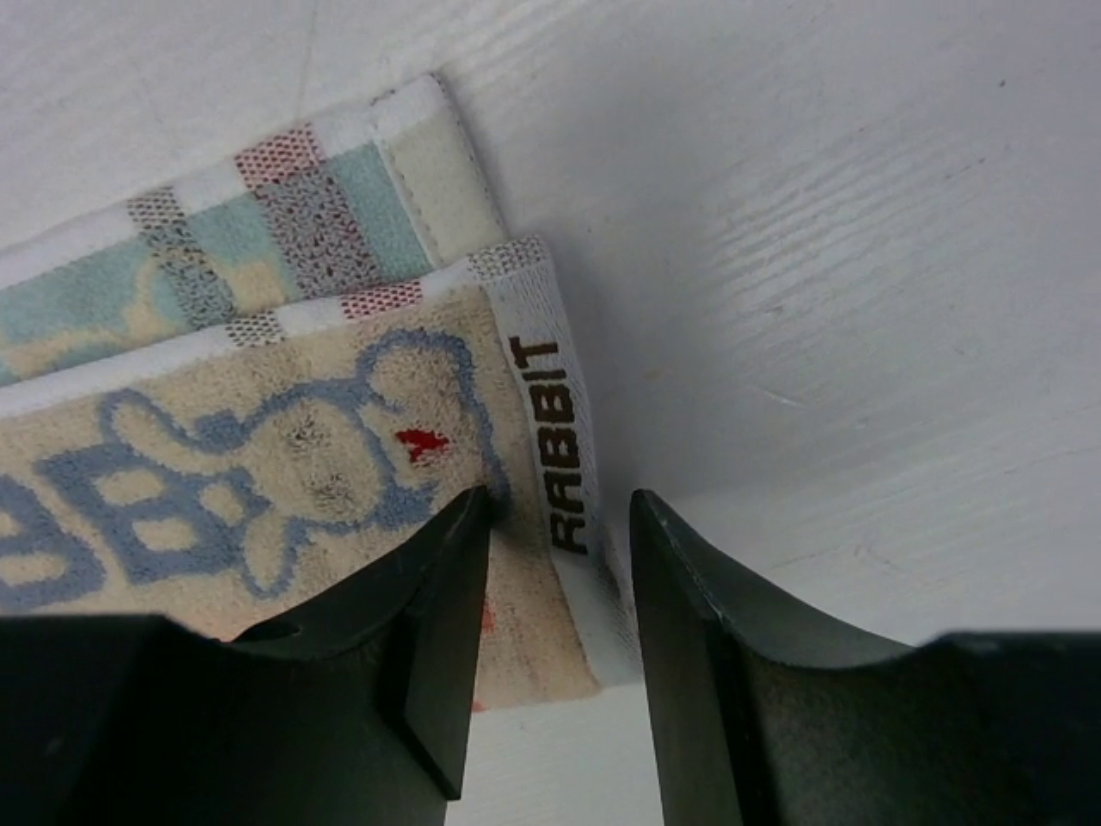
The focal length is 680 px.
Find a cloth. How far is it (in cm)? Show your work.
Location: (369, 193)
Edges: (203, 173), (254, 312)
Span in pixels = √((254 − 203)² + (312 − 173)²) = 148 px
Real span ≈ 2.8 cm
Depth = focal length × real span ÷ span in pixels = 680 × 2.8 ÷ 148 = 12.9 cm
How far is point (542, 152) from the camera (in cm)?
12.3
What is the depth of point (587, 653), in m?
0.174
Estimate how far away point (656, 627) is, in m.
0.111
